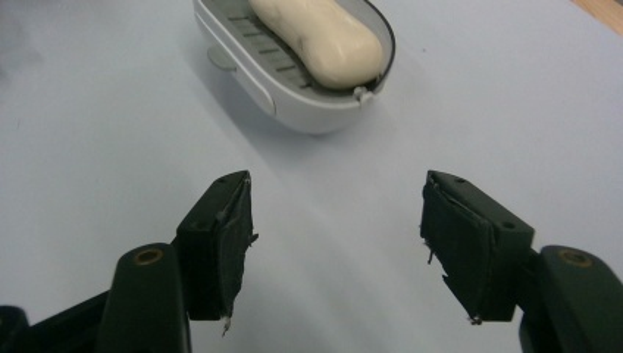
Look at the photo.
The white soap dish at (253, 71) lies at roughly 17 centimeters from the camera.
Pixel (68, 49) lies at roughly 24 centimeters from the camera.
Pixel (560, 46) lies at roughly 24 centimeters from the camera.
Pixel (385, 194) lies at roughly 20 centimeters from the camera.
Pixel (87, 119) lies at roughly 22 centimeters from the camera.
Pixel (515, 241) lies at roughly 7 centimeters from the camera.
